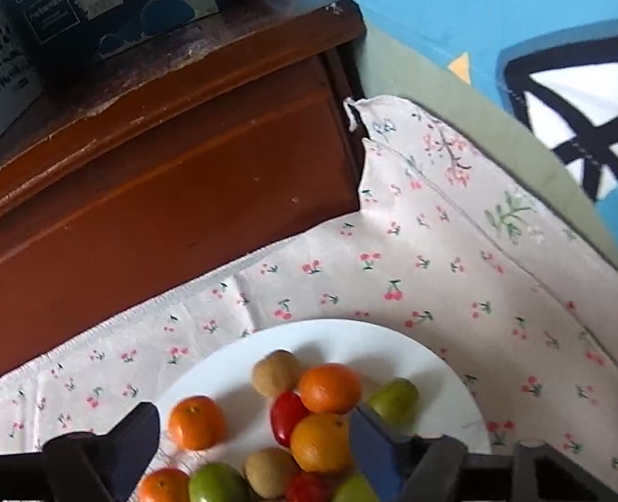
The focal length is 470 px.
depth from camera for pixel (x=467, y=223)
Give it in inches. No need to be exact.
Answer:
10
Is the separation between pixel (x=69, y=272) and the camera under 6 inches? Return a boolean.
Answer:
false
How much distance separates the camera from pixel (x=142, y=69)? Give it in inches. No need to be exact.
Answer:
12
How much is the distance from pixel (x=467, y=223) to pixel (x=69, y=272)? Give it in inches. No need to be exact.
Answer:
11
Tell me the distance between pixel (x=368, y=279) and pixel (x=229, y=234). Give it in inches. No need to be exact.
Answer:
4
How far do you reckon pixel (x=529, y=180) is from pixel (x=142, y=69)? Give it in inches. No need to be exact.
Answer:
10
